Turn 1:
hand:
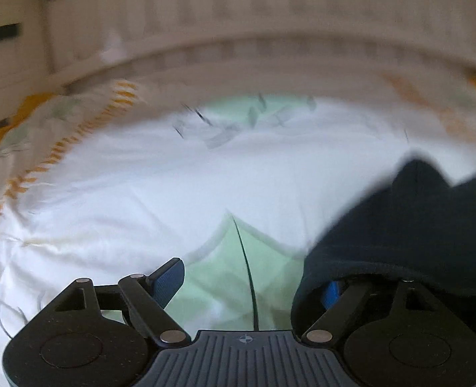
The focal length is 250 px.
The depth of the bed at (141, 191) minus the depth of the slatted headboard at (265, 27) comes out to -430 mm.
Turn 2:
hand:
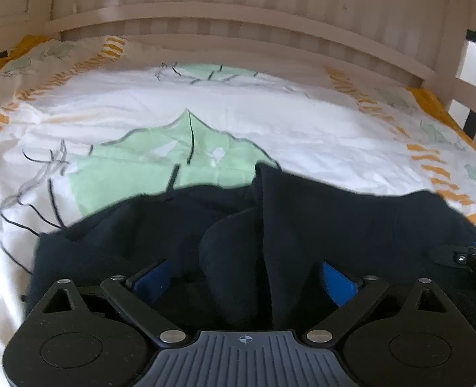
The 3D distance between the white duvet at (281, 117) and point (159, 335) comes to 378 mm.
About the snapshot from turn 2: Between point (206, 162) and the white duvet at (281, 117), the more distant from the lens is the white duvet at (281, 117).
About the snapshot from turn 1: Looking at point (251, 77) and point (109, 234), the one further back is point (251, 77).
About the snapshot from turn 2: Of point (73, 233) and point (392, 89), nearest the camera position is point (73, 233).
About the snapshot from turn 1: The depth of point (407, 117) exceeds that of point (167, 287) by 252 mm.
